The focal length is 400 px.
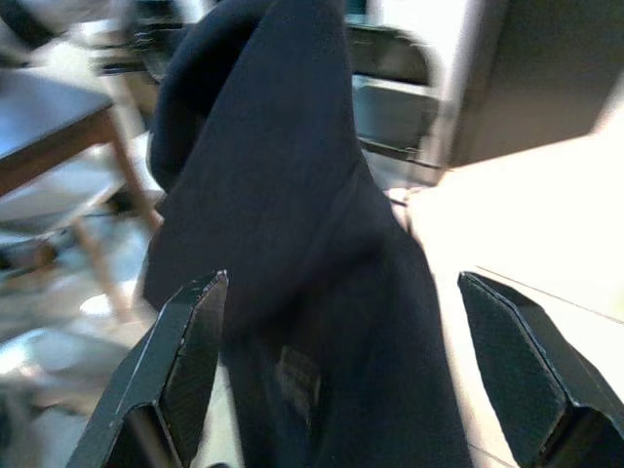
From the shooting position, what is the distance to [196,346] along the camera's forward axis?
0.079 m

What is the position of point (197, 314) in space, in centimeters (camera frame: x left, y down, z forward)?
(2.4, 1.9, 8.4)

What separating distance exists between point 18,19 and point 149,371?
0.355 meters

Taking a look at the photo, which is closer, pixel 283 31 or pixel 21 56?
pixel 283 31

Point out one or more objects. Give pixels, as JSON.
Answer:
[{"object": "garment", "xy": [301, 223]}]

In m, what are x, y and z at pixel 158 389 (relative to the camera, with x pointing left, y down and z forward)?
(0.026, 0.028, 0.066)

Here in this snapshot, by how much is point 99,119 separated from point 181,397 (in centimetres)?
81.8

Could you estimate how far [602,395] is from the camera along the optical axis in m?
0.066

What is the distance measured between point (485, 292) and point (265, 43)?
9.8cm

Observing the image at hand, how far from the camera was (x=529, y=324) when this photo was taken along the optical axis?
8.1 cm

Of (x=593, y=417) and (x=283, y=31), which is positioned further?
(x=283, y=31)

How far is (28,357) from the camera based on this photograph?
409mm

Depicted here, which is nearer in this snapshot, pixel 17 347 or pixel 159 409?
pixel 159 409

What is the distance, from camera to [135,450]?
0.064 metres

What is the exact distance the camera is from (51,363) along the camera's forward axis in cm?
41.3

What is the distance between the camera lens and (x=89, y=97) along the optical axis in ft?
2.556

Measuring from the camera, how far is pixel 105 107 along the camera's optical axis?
0.761 metres
